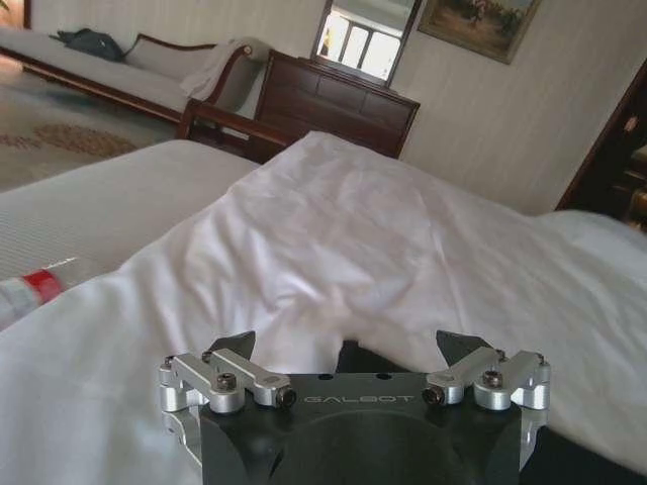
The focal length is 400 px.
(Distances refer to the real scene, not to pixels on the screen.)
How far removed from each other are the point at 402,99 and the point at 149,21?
2.175 metres

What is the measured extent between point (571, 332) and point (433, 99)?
3.031m

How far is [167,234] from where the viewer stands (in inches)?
20.50

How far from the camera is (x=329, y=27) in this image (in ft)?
10.276

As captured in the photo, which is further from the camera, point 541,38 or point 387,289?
point 541,38

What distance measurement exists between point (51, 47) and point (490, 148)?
11.210 feet

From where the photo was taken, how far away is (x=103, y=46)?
10.038ft

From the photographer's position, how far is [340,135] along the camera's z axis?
9.937 feet

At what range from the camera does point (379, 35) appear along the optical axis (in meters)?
3.130

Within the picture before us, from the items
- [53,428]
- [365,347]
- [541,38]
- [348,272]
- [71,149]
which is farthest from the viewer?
[541,38]

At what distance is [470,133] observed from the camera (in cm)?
336.7

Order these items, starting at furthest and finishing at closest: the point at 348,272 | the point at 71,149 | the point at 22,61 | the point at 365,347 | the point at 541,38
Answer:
the point at 541,38
the point at 22,61
the point at 71,149
the point at 348,272
the point at 365,347

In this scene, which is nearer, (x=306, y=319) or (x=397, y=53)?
(x=306, y=319)

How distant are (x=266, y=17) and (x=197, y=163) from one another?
94.73 inches

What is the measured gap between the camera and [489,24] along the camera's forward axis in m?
3.058

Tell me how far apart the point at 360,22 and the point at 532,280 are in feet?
9.686

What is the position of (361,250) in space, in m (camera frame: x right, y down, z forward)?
(0.055, 0.004, 0.616)

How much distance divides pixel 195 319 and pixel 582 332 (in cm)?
61.7

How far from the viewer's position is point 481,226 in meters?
1.043

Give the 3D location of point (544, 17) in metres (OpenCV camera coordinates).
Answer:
(1.671, -1.757, 3.027)

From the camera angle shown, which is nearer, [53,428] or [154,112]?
[53,428]

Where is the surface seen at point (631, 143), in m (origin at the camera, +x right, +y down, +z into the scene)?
(2.431, -0.824, 3.152)

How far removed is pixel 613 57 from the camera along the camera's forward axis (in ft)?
10.121
